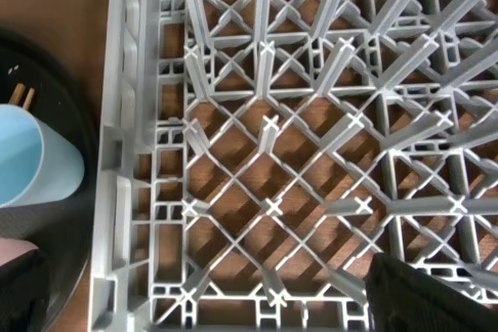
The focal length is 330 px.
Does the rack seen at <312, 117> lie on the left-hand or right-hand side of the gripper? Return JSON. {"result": "right"}
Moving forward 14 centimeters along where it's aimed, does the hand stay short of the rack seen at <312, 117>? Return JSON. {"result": true}
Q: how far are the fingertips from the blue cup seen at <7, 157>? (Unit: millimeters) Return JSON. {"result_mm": 262}
